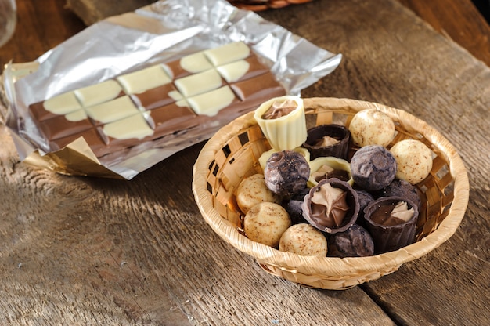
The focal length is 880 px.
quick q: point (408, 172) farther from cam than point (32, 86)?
no
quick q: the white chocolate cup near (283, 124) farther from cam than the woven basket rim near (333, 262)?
yes
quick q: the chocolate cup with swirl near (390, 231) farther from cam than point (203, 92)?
no
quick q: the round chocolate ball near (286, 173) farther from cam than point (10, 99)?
no
